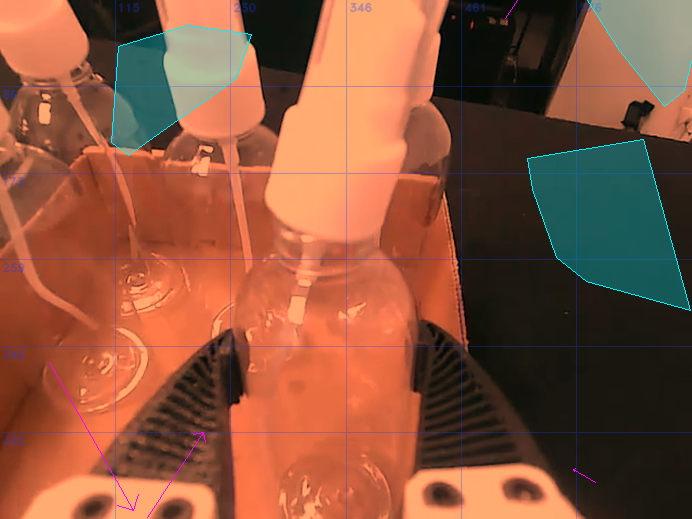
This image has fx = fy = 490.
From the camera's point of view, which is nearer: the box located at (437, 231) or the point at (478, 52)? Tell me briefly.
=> I'd say the box located at (437, 231).
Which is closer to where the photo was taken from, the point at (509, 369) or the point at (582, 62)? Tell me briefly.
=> The closer one is the point at (509, 369).
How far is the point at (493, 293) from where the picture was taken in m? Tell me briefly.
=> The point at (493, 293) sits about 0.229 m away.
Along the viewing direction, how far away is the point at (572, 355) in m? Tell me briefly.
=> It's roughly 0.208 m from the lens.
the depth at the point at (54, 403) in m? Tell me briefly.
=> 0.187 m or so.
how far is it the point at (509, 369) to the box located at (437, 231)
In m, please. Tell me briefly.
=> About 0.065 m apart.
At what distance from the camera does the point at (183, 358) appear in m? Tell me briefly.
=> 0.201 m or so.
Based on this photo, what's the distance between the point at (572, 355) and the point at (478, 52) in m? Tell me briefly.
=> About 1.485 m, straight-line.
